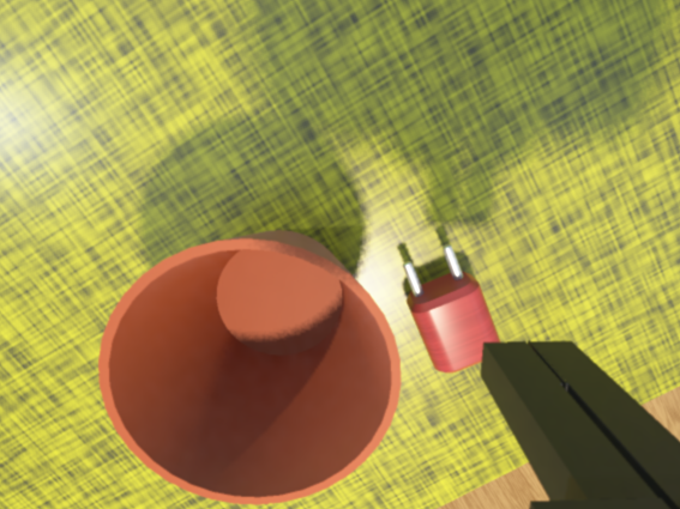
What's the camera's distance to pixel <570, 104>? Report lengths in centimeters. 18.4cm
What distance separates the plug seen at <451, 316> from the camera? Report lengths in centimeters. 18.2cm
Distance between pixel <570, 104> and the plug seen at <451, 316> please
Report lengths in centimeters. 10.6cm
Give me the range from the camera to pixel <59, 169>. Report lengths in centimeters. 18.8cm
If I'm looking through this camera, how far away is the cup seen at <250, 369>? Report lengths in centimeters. 19.6cm
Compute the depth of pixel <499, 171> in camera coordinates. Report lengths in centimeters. 19.2cm
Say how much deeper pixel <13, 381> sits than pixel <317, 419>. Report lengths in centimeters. 4.7cm
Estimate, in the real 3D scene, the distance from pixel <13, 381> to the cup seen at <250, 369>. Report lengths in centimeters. 12.0cm
